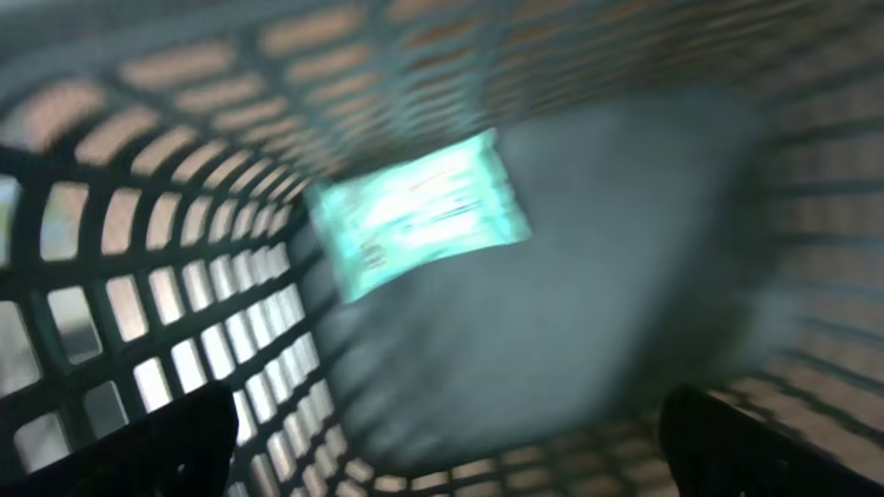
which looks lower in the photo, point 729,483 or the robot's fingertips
point 729,483
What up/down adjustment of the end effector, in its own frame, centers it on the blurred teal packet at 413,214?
39mm down
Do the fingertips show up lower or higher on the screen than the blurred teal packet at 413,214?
lower
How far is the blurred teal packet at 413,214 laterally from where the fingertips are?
21mm to the left
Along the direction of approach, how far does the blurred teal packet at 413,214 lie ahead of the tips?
209mm
